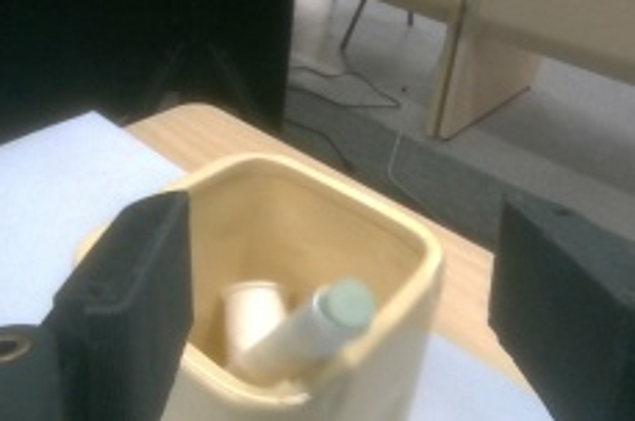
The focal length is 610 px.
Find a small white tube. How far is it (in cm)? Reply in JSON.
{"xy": [328, 322], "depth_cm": 12.0}
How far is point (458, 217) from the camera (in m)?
1.49
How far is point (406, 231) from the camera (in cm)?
17.6
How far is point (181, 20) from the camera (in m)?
1.28
